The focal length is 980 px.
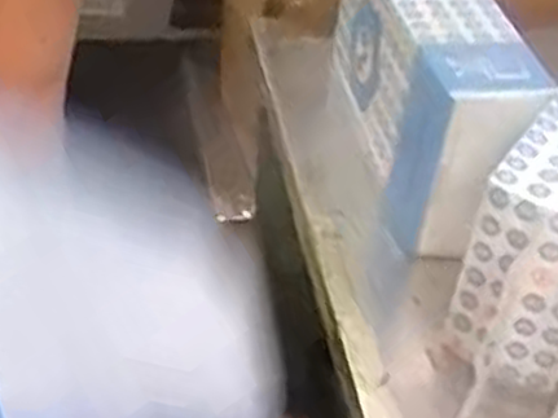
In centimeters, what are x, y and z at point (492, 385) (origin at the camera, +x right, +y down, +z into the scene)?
(16.0, 13.3, 74.4)

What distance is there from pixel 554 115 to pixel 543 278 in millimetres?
128

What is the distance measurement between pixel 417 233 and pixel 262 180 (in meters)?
0.561

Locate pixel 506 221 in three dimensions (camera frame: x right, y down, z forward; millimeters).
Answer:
(148, 10, 661)

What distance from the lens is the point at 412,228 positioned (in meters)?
0.835

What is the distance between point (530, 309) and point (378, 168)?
262mm

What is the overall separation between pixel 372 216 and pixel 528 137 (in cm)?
23.7

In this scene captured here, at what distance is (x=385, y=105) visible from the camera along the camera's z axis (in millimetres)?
887

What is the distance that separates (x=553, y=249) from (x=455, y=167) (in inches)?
5.76

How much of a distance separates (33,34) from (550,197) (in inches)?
15.70

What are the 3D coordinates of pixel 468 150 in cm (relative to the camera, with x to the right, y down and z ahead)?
(14.3, -4.3, 77.4)

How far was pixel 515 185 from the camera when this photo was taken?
2.162 ft

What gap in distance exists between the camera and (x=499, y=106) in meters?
0.751

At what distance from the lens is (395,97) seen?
2.846ft

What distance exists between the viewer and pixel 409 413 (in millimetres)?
741

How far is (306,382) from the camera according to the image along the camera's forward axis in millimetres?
1454

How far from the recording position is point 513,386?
0.736 metres

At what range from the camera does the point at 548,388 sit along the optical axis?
72.1 centimetres
